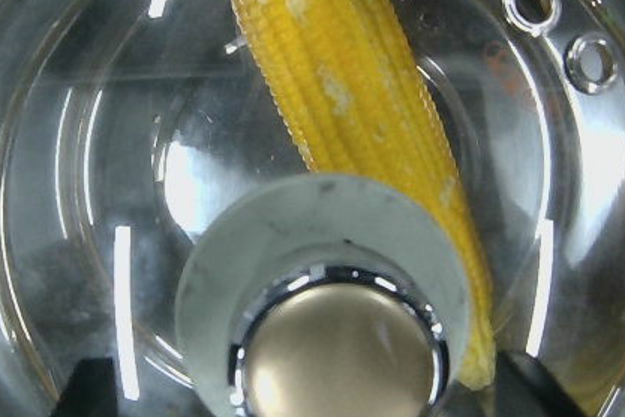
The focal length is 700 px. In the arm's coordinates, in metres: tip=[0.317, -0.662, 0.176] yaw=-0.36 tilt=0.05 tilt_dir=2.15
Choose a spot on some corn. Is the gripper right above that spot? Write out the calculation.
Corn: pixel (325, 38)
Going straight down, the gripper lands at: (301, 375)
Gap right in the image ≈ 0.011 m
Gap up in the image ≈ 0.080 m
Image right, in the arm's axes = (cos(yaw), sin(yaw)) = (cos(-0.36), sin(-0.36)) = (0.936, -0.352)
Image up, in the arm's axes = (-sin(yaw), cos(yaw)) = (0.352, 0.936)
Move = gap right × image right + gap up × image up = 0.011 × (0.936, -0.352) + 0.080 × (0.352, 0.936) = (0.038, 0.071) m
Goal = tip + move = (0.317, -0.662) + (0.038, 0.071) = (0.355, -0.591) m
Length of the move = √(0.038² + 0.071²) = 0.081 m
Lined up (within 0.02 m)? 0.081 ≥ 0.02, so no
